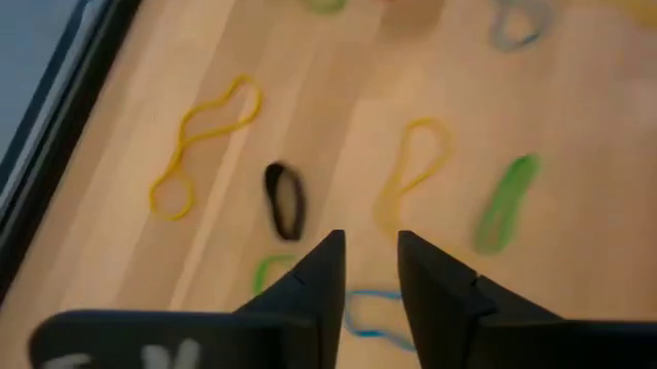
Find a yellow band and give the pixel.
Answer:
[412, 168]

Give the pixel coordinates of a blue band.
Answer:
[371, 314]

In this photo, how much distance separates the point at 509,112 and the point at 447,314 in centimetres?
22.2

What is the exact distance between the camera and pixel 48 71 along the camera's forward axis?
30.0cm

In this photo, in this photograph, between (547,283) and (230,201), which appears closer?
(547,283)

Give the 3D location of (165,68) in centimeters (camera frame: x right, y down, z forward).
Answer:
(-14.9, -10.9, 29.8)

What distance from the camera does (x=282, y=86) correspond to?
0.905ft

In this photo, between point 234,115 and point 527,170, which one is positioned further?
point 234,115

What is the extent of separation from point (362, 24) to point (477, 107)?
11.7cm

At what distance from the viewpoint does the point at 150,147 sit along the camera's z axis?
283mm

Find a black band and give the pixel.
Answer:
(284, 200)

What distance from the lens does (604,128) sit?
0.23 metres

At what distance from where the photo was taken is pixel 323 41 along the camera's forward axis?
0.28 m

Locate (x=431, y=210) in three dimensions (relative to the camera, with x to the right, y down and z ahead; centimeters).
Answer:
(7.1, 1.6, 23.6)

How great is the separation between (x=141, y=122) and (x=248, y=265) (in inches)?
6.38

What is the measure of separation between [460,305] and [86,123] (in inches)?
13.81

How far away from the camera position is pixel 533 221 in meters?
0.22

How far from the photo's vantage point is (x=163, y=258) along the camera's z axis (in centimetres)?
26.0

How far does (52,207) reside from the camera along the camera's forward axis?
0.934 ft

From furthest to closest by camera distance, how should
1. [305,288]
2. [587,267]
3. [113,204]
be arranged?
1. [113,204]
2. [587,267]
3. [305,288]
